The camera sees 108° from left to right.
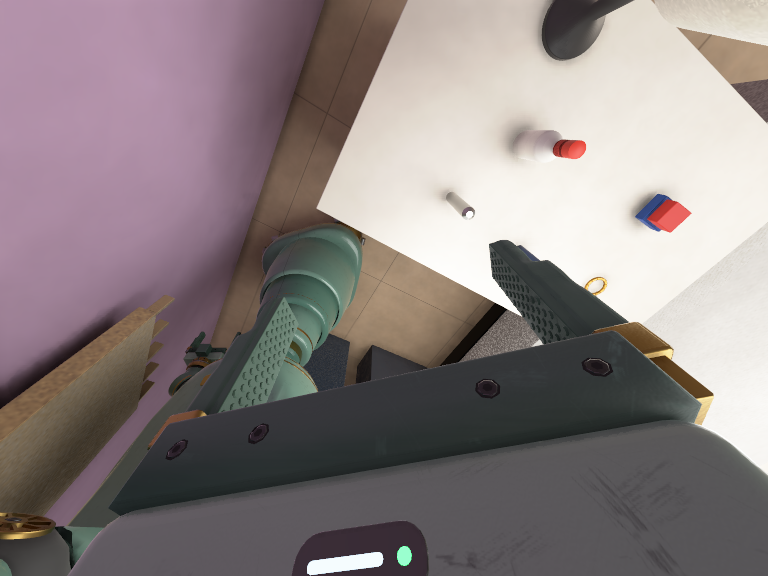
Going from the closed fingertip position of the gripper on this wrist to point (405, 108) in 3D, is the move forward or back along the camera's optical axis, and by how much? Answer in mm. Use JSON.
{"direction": "forward", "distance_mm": 394}

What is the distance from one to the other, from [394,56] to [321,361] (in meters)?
1.398

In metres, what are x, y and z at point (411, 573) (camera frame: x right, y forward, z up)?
(0.003, 0.035, -0.036)

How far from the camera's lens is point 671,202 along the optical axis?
591 mm

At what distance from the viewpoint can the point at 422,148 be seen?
581 mm

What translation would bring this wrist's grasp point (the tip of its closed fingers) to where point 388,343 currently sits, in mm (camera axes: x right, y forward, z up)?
(28, 1690, -364)

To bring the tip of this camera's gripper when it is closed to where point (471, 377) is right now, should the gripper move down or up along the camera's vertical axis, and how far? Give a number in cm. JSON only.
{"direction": "down", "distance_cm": 2.0}

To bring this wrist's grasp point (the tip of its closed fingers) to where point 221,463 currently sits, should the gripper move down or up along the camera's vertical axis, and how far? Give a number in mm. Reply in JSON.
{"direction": "down", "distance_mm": 37}

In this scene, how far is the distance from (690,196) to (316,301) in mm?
997

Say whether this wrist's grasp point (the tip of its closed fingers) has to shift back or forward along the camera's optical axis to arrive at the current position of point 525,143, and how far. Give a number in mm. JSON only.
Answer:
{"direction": "forward", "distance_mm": 375}

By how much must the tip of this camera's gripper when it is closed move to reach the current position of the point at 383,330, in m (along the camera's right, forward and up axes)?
(-0.005, 1.637, -0.271)

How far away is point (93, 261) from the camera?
0.545 m

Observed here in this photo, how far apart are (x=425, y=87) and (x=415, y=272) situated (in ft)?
3.622

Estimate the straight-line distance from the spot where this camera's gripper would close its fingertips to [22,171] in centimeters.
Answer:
52.9

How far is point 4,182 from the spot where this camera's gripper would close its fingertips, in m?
0.524

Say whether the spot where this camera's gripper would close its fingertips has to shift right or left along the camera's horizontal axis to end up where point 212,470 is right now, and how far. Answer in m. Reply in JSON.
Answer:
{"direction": "left", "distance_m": 0.037}

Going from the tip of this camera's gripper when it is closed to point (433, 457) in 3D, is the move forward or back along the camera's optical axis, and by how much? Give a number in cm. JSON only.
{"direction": "back", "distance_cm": 10.3}

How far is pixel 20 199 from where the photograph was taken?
0.372 metres

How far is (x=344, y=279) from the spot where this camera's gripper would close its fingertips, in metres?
0.977

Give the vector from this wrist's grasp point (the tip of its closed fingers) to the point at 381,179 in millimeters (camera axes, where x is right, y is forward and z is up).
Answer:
(-7, 457, 234)
